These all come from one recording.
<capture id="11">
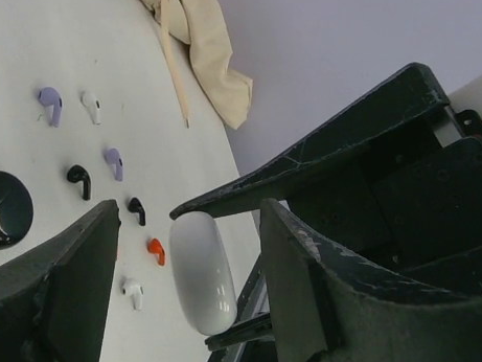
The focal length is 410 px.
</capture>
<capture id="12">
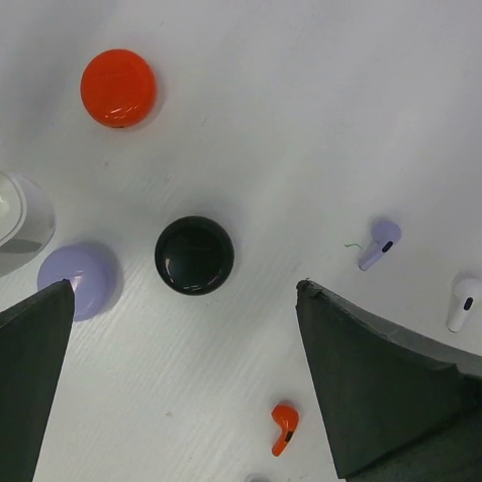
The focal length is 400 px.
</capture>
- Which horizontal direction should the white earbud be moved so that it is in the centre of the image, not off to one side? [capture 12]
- left
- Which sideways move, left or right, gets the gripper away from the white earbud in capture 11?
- right
